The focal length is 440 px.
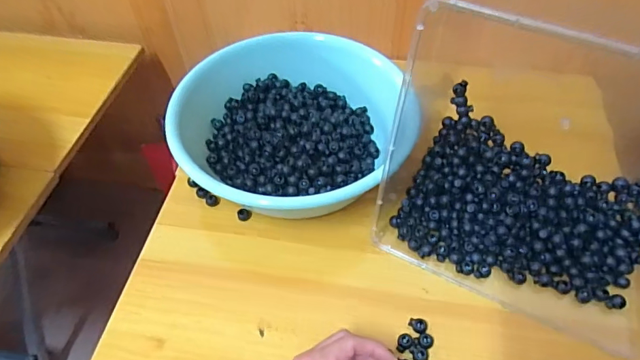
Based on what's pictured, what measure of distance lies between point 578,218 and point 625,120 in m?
0.352

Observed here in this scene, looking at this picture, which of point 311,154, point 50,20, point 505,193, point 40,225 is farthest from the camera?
point 40,225

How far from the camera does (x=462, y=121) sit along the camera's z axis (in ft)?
1.672

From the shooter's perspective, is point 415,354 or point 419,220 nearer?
point 415,354

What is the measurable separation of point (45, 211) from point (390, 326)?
0.986 meters

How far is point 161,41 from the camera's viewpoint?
0.779 meters

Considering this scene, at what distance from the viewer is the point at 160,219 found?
0.548m

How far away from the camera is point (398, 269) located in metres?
0.505

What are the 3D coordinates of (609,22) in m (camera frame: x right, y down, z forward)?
(0.388, -0.211, 0.591)

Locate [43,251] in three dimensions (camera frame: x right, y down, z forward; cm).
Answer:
(-68.9, 17.8, 111.5)

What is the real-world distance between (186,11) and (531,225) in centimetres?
59.7

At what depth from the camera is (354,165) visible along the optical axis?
22.08 inches

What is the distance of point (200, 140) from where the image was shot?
0.580 m

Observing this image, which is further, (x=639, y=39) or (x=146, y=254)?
(x=639, y=39)

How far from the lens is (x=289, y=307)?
0.488m

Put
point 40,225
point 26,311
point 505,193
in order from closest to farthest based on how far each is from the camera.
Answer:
point 505,193
point 26,311
point 40,225

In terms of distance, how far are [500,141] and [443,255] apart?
0.147 metres

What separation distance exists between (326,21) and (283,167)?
10.86 inches

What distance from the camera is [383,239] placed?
0.529 m

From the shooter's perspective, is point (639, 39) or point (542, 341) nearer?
point (542, 341)

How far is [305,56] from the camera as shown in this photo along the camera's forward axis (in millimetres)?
630

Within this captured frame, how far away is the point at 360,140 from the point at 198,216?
0.231m

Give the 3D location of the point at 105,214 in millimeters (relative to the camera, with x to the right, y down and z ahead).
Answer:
(-573, 91, 1194)
